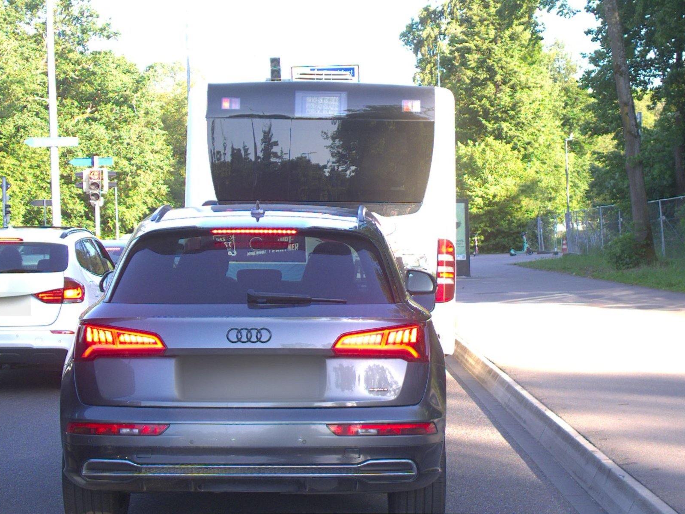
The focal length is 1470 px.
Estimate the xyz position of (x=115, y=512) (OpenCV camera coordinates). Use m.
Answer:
(-1.09, 1.22, 7.06)

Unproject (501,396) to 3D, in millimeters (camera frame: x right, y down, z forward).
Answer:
(1468, 1278, 13550)

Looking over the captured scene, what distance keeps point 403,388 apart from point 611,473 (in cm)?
244

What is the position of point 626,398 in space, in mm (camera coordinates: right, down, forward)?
(2262, 1122, 11687)

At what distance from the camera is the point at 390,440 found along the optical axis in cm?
660

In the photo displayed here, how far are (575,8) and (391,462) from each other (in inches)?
1543

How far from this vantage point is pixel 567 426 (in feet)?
33.8

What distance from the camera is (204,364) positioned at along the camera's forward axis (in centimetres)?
657

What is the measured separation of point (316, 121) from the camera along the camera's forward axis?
524 inches

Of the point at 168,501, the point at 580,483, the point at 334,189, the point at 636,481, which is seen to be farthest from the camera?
the point at 334,189

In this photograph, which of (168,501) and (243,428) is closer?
(243,428)

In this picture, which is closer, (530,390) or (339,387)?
(339,387)

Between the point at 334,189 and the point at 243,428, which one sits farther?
the point at 334,189

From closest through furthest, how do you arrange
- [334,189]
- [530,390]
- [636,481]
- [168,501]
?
1. [168,501]
2. [636,481]
3. [530,390]
4. [334,189]

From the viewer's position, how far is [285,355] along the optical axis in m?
6.55

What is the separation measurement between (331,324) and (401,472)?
0.74 metres

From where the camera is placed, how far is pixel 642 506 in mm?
7514

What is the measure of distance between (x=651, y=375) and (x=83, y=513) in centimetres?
743

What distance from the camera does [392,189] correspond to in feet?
43.5

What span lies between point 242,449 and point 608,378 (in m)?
7.28

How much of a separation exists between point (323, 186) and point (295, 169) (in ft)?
0.98

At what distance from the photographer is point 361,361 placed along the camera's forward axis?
21.8 ft

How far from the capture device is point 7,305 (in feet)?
43.2
